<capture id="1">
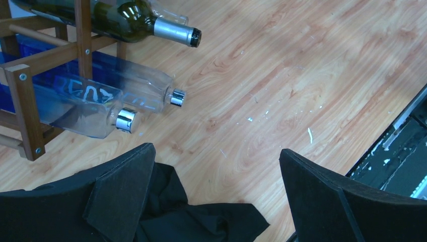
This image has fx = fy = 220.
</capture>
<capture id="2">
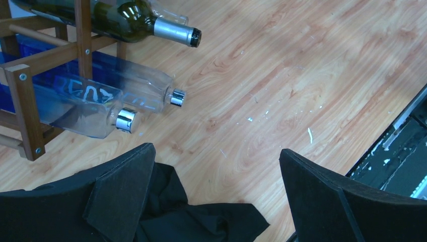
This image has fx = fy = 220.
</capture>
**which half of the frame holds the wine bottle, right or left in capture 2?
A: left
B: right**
A

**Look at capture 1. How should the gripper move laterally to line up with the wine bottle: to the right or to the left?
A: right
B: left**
B

